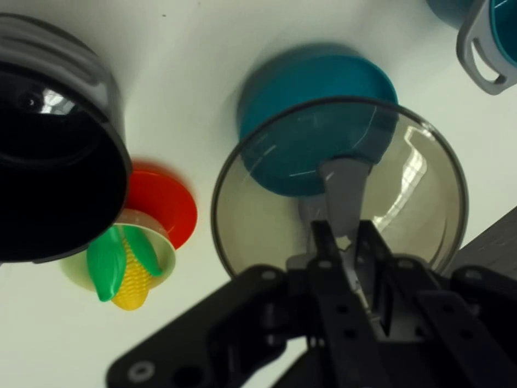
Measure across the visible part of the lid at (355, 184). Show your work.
Actual span ≈ 11.2 cm
Opposite edges: (215, 187), (464, 182)
Apparent span = sqrt((464 - 215)^2 + (187 - 182)^2) = 249 px
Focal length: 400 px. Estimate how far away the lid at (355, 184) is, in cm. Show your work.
Distance = focal length * actual span / apparent span = 400 * 11.2 / 249 = 18.0 cm
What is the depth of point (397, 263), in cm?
12.8
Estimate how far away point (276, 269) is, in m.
0.124
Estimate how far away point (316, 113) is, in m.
0.174
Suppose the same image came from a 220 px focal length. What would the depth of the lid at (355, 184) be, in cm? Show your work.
Distance = focal length * actual span / apparent span = 220 * 11.2 / 249 = 9.9 cm
